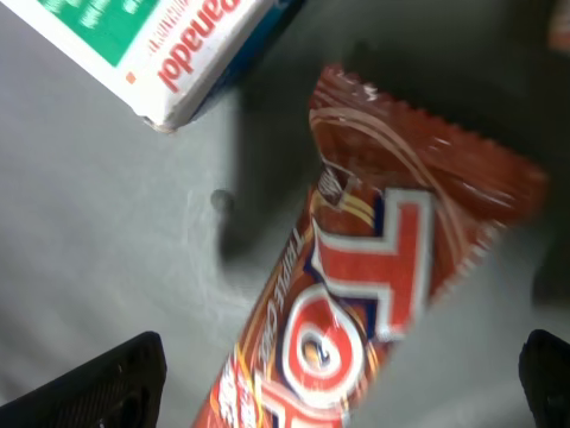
Query: To get the tool pointing straight at the packet at 423,189, which way do I go and by how much?
Result: 1.7 cm right and 4.3 cm up
Query: What's the range from the camera to the packet at 423,189?
Result: 7.5 cm
